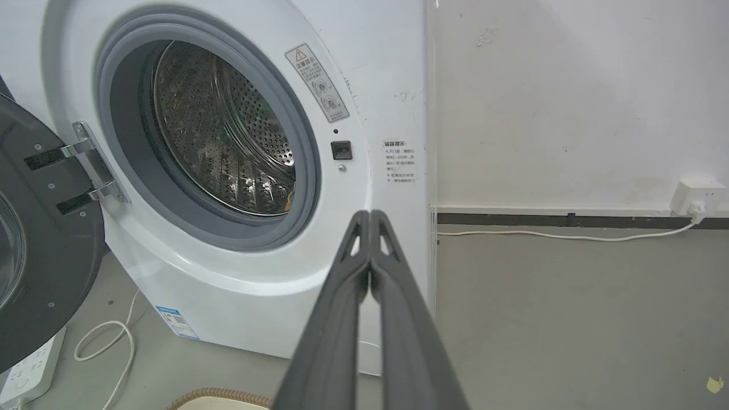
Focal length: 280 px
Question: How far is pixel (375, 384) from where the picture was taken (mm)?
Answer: 535 millimeters

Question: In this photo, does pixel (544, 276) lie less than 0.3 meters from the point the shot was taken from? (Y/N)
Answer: N

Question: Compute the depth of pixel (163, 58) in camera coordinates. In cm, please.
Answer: 40.9 centimeters

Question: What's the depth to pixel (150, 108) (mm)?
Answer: 448 millimeters

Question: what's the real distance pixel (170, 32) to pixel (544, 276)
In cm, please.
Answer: 87.0 centimeters

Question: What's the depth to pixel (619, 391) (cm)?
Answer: 46.9 centimeters

